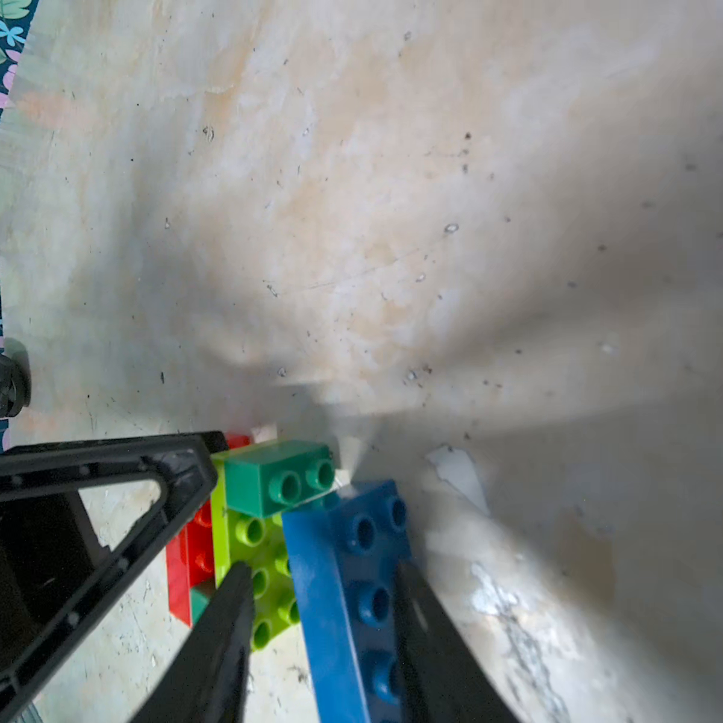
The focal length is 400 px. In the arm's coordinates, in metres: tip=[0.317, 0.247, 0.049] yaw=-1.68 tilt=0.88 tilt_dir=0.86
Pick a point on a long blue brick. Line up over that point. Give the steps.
Long blue brick: at (345, 581)
Where the gripper would land: (332, 572)
Gap right in the image: about 0.003 m
Gap up in the image: about -0.002 m
Image right, in the arm's axes = (cos(yaw), sin(yaw)) = (cos(-1.68), sin(-1.68)) = (-0.109, -0.994)
Image up, in the arm's axes = (-sin(yaw), cos(yaw)) = (0.994, -0.109)
Move = gap right * image right + gap up * image up = 0.003 * (-0.109, -0.994) + (-0.002) * (0.994, -0.109) = (-0.002, -0.003) m
New position = tip + move = (0.317, 0.247) + (-0.002, -0.003) = (0.315, 0.244) m
Distance to move = sqrt((-0.002)^2 + (-0.003)^2) = 0.004 m
Lined up before the move (within 0.02 m)? 0.004 < 0.02, so yes
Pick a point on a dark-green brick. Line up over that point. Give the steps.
Dark-green brick: at (276, 479)
Where the gripper would land: (332, 572)
Gap right in the image: about -0.026 m
Gap up in the image: about 0.015 m
Image right, in the arm's axes = (cos(yaw), sin(yaw)) = (cos(-1.68), sin(-1.68)) = (-0.109, -0.994)
Image up, in the arm's axes = (-sin(yaw), cos(yaw)) = (0.994, -0.109)
Move = gap right * image right + gap up * image up = -0.026 * (-0.109, -0.994) + 0.015 * (0.994, -0.109) = (0.018, 0.024) m
New position = tip + move = (0.317, 0.247) + (0.018, 0.024) = (0.335, 0.271) m
Distance to move = sqrt(0.018^2 + 0.024^2) = 0.030 m
Lined up before the move (within 0.02 m)? 0.030 >= 0.02, so no
